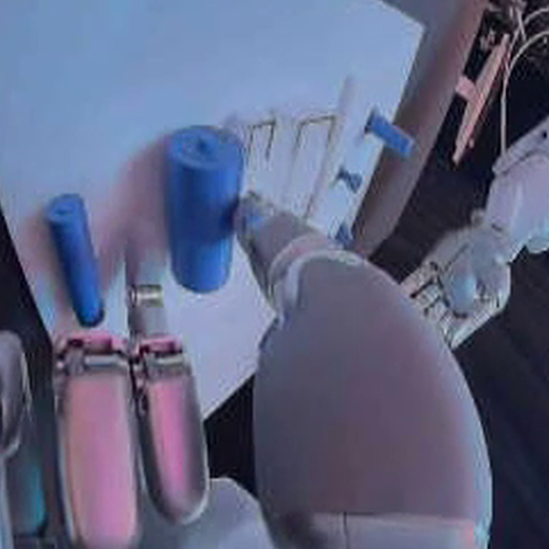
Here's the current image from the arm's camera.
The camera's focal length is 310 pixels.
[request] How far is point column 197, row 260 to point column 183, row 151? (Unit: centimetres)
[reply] 4.4
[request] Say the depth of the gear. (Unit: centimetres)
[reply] not in frame
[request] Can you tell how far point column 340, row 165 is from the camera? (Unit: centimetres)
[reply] 27.7
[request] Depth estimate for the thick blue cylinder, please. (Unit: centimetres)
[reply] 12.7
